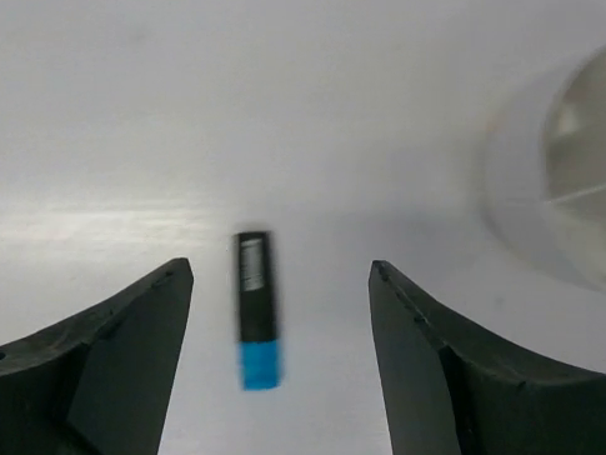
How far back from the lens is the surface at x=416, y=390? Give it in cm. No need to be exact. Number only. 9
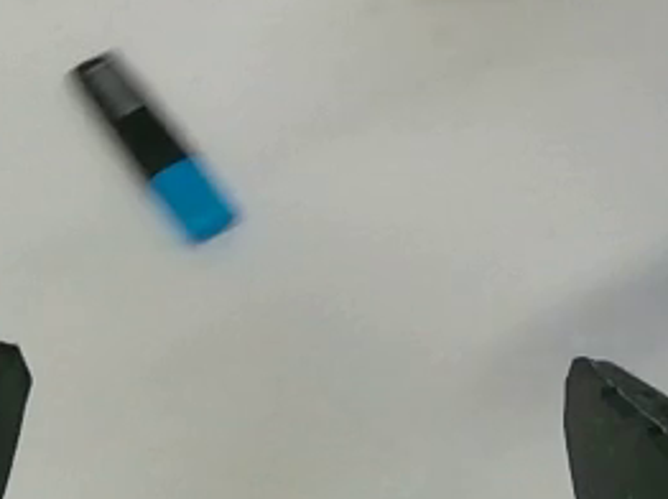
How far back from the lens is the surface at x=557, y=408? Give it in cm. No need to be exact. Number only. 42
